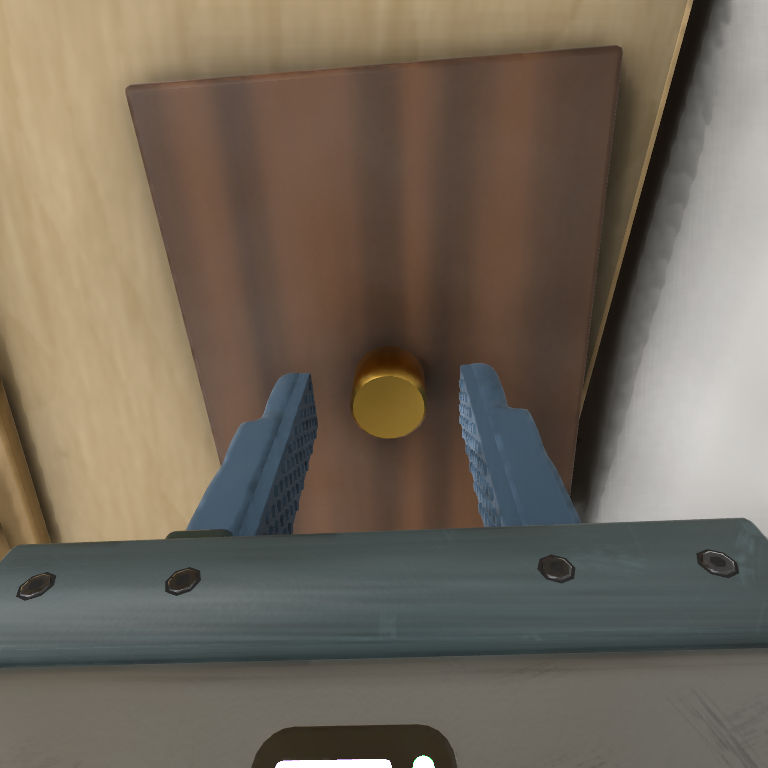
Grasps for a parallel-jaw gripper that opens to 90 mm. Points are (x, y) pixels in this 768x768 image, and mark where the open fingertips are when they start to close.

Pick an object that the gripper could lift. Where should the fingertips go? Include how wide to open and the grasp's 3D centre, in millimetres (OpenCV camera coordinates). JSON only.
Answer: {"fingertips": [[320, 379], [457, 383]], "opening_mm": 46, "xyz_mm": [2, -1, 172]}

